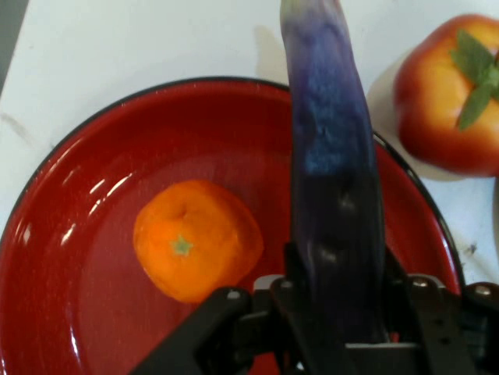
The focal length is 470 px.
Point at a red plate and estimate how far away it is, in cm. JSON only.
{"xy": [86, 265], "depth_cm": 28.7}
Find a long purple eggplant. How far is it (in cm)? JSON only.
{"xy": [330, 172], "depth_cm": 15.9}
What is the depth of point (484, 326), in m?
0.132
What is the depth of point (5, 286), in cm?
26.2
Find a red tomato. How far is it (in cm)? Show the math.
Position in the image: (449, 94)
Endpoints: (446, 23), (446, 169)
Apparent span = 169 − 23 = 146 px
Actual span ≈ 6.9 cm
Distance = focal length × actual span ÷ apparent span = 470 × 6.9 ÷ 146 = 22.2 cm
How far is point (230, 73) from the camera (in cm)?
28.8
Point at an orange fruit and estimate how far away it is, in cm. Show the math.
Position in the image: (196, 238)
Endpoints: (146, 272), (245, 206)
Apparent span = √((245 − 146)² + (272 − 206)²) = 119 px
Actual span ≈ 6.4 cm
Distance = focal length × actual span ÷ apparent span = 470 × 6.4 ÷ 119 = 25.3 cm
